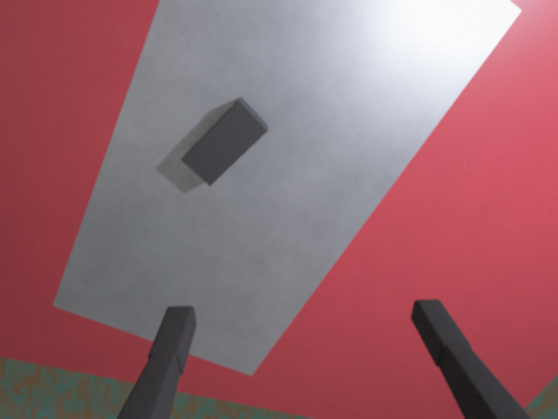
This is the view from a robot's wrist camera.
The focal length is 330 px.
(1) Please state the horizontal and vertical adjustment that aligns the gripper's axis with the box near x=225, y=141. Answer in a sentence.
Solution: Getting the TCP in line with the box takes 5.6 centimetres to the left and 0.5 centimetres up.
(2) What's the lateral misalignment of pixel x=188, y=88 relative to the jaws? Answer in a sentence.
Solution: Centering the tool tip on pixel x=188, y=88 calls for a sideways translation of 9.3 centimetres to the left.
(3) how far ahead along the gripper direction is the box
Answer in a sentence.
Solution: Only counting the approach direction, the box is forward of the fingertip plane by 23.1 centimetres.
(4) Operator check: pixel x=91, y=140 left or right of TCP? Answer in a sentence.
Solution: The lateral correction needed for pixel x=91, y=140 is to the left.
(5) Before grasping pixel x=493, y=186, does the gripper need to go left?
Solution: No
(6) find the forward offset of pixel x=493, y=186 from the fingertips along the gripper's axis
Answer in a sentence.
Solution: In the pointing direction, the distance still to close between the jaws and pixel x=493, y=186 is 26.2 centimetres.
(7) Tell me how far into the scene pixel x=91, y=140 sits, measured from the camera. Answer in a sentence.
Solution: The estimated depth of pixel x=91, y=140 from the camera is 34.4 centimetres.
(8) Would pixel x=188, y=88 remain out ahead of the end effector after it moves 20 centimetres forward?
Solution: Yes
